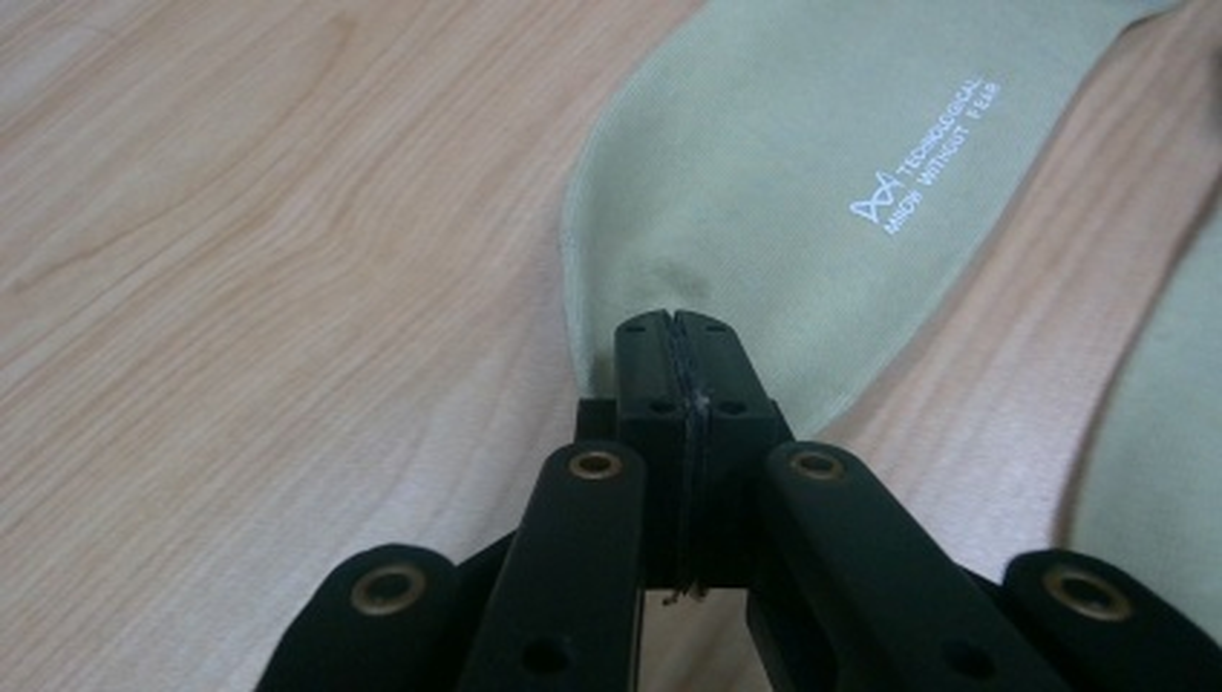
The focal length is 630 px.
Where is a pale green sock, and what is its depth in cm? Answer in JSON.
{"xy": [817, 139], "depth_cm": 11.7}
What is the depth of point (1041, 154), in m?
0.127
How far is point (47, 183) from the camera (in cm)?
14.9
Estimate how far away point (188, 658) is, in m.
0.103
